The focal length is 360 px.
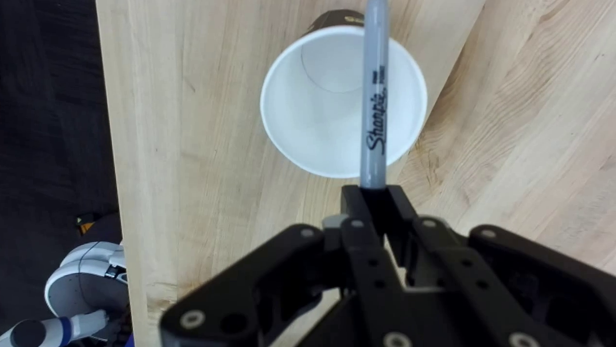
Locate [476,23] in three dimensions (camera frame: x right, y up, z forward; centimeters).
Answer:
(12.4, 11.0, 26.1)

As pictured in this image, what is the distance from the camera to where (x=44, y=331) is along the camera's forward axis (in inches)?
52.02

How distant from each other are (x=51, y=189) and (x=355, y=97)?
1.866 metres

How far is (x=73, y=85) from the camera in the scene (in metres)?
1.354

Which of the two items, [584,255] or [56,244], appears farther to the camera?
[56,244]

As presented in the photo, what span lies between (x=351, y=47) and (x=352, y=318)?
234 mm

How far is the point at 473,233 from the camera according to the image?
122 millimetres

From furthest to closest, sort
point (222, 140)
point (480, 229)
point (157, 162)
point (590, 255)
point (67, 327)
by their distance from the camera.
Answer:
point (67, 327)
point (590, 255)
point (157, 162)
point (222, 140)
point (480, 229)

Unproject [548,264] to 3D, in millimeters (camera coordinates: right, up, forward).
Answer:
(70, -27, 103)

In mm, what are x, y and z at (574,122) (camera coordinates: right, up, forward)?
(225, 43, 300)

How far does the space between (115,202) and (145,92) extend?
1.595 metres

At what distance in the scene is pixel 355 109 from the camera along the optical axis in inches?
11.56

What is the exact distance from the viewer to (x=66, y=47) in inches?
49.97

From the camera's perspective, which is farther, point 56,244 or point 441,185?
point 56,244

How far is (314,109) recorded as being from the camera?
270mm

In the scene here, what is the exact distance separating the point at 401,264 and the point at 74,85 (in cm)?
157.0

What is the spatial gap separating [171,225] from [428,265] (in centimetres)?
36.2

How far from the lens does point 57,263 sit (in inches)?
79.27

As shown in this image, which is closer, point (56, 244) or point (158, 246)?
point (158, 246)

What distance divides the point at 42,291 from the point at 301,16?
2.644m

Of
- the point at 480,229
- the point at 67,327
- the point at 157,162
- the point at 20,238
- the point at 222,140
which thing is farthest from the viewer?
the point at 20,238

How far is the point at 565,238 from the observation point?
0.376m

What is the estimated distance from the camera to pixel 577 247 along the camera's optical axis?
0.382m
